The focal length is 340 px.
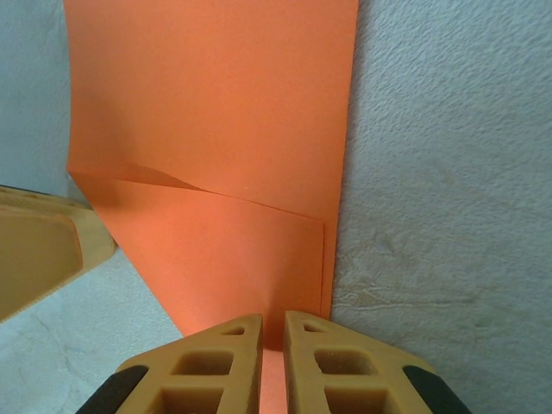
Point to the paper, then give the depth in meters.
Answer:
(216, 130), 0.087 meters

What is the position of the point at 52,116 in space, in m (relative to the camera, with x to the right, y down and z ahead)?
(-0.084, -0.033, 0.127)

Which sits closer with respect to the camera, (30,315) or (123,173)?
(123,173)

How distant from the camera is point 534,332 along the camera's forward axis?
0.063 metres

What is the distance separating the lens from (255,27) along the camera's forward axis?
0.247ft

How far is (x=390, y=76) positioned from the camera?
0.213ft

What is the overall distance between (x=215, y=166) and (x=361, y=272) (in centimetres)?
4.6

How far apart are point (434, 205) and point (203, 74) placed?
0.204 feet

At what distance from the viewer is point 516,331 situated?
0.065 meters

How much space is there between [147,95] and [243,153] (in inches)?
1.44

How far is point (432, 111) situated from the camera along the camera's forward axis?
6.3 centimetres

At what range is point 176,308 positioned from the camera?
115 mm

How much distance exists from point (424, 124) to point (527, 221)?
25 millimetres

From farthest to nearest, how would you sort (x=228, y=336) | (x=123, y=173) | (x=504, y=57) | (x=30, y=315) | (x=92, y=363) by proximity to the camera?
(x=30, y=315) > (x=92, y=363) > (x=123, y=173) > (x=228, y=336) > (x=504, y=57)

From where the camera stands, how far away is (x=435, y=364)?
7.5 cm

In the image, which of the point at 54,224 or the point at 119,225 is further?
the point at 119,225

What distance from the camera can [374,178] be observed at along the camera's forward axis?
0.071 metres

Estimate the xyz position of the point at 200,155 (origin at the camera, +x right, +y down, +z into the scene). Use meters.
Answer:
(-0.020, -0.013, 0.092)
